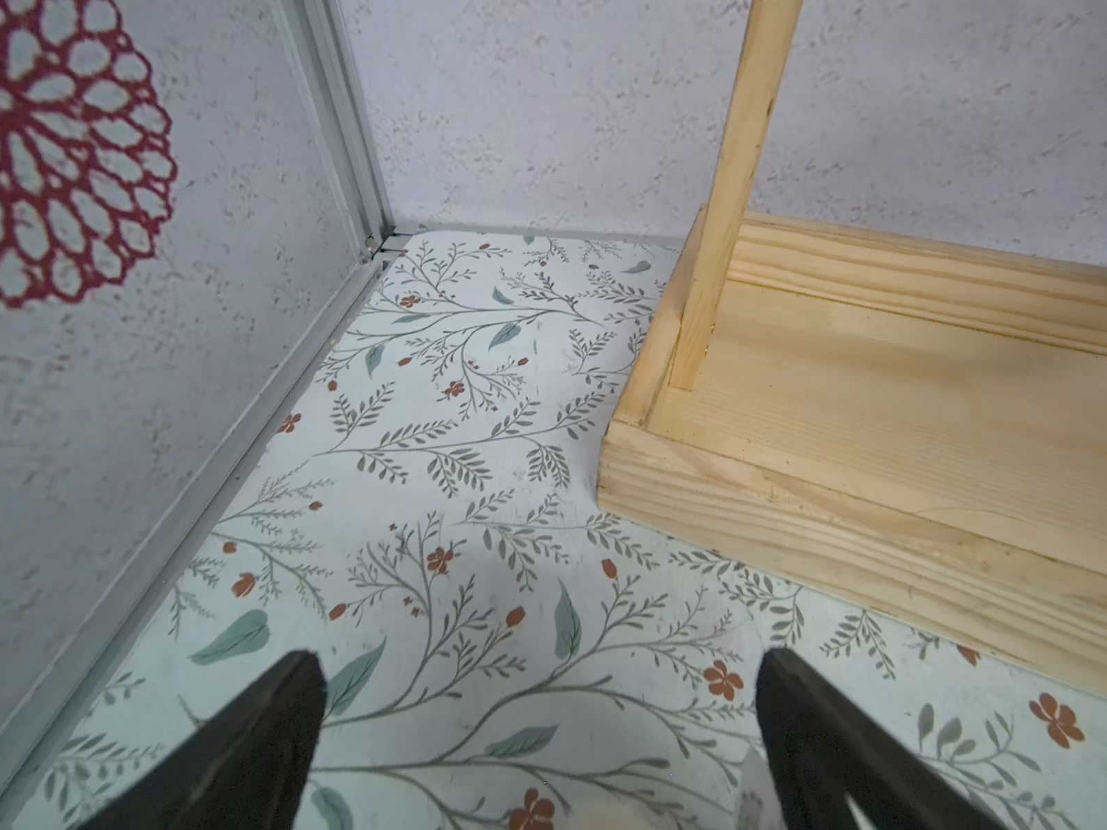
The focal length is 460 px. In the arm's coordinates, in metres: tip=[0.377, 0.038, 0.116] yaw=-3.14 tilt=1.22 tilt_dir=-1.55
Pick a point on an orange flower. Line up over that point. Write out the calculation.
Orange flower: pixel (1060, 718)
Where the gripper would land: (562, 765)
Error right in the image ≈ 0.194 m
Error up in the image ≈ 0.013 m
Image right, in the arm's axes = (cos(yaw), sin(yaw)) = (cos(-3.14), sin(-3.14)) = (-1.000, -0.002)
Image up, in the arm's axes = (-sin(yaw), cos(yaw)) = (0.002, -1.000)
Move = error right * image right + error up * image up = 0.194 * (-1.000, -0.002) + 0.013 * (0.002, -1.000) = (-0.194, -0.013) m
New position = tip + move = (0.377, 0.038) + (-0.194, -0.013) = (0.183, 0.025) m
Length of the move = sqrt((-0.194)^2 + (-0.013)^2) = 0.194 m
Lined up to begin with (within 0.02 m)? 0.194 >= 0.02, so no
